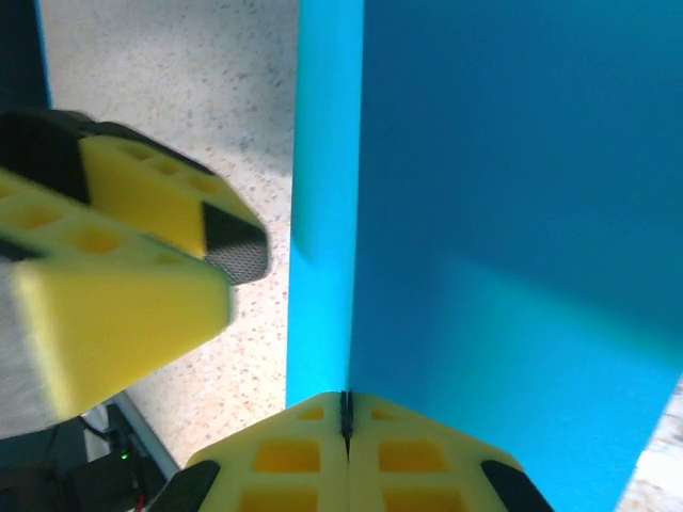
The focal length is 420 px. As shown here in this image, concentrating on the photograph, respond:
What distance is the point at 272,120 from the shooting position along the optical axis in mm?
193

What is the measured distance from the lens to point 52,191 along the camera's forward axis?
0.415ft

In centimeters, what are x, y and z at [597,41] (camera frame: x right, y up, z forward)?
(5.9, 5.1, 9.5)

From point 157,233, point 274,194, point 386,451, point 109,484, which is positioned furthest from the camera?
point 109,484

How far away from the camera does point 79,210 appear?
0.089 meters

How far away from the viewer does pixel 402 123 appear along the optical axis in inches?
5.11

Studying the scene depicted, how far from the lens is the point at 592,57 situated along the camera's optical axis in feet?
0.316

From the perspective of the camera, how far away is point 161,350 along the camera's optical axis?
88 millimetres

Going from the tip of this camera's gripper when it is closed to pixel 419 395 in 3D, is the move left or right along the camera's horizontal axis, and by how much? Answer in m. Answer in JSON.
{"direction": "right", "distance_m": 0.025}

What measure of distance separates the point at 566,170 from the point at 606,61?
25 mm

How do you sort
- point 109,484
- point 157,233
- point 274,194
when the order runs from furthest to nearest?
point 109,484, point 274,194, point 157,233

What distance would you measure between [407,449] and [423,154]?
8.7 centimetres

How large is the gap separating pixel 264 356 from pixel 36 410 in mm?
154

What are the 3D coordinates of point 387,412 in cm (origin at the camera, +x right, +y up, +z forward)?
(0.9, -2.9, 8.0)

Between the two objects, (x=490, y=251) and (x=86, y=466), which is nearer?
(x=490, y=251)

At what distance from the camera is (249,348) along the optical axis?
242mm

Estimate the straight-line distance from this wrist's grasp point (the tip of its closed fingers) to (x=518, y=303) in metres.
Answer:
0.058

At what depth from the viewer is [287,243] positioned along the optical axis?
199 mm

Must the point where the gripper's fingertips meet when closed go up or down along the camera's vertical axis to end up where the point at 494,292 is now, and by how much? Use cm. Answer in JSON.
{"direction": "up", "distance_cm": 2.5}

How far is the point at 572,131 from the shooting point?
0.333 ft

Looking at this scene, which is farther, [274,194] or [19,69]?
[19,69]

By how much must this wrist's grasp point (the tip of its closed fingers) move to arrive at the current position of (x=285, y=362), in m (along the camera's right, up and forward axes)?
(-0.031, -0.018, 0.123)

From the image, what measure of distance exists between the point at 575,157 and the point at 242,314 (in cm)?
19.0

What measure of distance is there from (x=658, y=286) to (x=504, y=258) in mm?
36

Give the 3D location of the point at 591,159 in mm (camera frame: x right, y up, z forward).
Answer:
(60, 24, 100)

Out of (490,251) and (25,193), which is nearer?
(25,193)

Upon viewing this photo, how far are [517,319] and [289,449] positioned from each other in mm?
76
